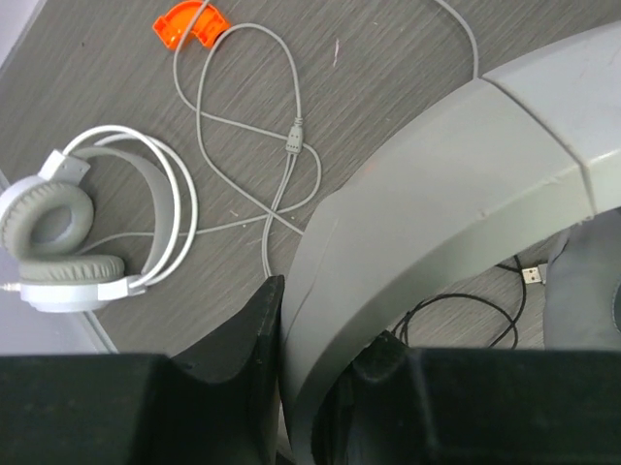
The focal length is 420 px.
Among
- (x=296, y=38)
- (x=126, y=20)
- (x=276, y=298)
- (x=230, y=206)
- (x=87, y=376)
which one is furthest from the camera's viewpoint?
(x=126, y=20)

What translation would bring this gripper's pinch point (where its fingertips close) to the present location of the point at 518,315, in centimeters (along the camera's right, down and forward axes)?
(17.5, 5.0, 19.6)

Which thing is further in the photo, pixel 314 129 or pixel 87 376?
pixel 314 129

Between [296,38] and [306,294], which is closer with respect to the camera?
[306,294]

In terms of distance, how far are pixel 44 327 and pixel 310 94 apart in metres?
0.473

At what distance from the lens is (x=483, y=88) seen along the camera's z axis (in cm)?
7.6

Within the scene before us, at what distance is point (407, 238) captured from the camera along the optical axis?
0.230ft

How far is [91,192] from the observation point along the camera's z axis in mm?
513

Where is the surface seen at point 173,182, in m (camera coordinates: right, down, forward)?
(-0.137, -0.050, 0.418)

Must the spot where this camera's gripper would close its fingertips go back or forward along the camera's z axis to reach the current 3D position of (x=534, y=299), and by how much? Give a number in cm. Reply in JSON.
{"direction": "forward", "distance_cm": 19.4}

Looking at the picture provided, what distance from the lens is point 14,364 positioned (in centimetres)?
3.3

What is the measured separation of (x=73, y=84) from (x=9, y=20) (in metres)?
0.129

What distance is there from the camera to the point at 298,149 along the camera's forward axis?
398 mm

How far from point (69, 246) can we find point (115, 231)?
6.0 centimetres

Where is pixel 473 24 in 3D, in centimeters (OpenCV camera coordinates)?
(13.4, -17.1, 34.3)

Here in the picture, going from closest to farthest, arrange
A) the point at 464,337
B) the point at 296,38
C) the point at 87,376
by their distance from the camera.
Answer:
the point at 87,376, the point at 464,337, the point at 296,38

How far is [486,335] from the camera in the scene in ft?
1.178

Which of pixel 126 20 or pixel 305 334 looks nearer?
pixel 305 334

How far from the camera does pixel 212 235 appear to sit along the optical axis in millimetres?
453

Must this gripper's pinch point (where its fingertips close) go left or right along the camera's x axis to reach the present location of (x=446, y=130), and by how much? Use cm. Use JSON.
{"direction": "right", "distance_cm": 2.7}

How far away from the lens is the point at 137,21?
0.466 m

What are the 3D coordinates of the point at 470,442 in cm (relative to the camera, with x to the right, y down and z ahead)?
(1.1, 1.5, 2.9)

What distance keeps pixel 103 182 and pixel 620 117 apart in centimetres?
53.5

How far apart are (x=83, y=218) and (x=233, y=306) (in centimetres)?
21.6

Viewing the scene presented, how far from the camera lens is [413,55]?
36.2 centimetres

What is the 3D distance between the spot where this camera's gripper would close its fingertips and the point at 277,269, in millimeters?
280

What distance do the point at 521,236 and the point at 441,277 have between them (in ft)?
0.044
